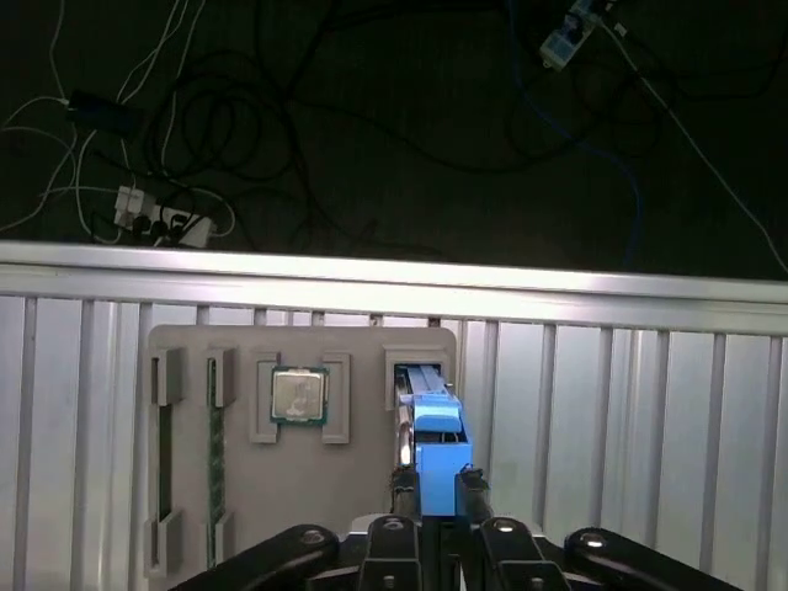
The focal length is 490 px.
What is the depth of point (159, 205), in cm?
113.5
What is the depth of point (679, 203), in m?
1.16
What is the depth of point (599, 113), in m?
1.15
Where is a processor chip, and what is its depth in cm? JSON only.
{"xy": [299, 388], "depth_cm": 31.0}
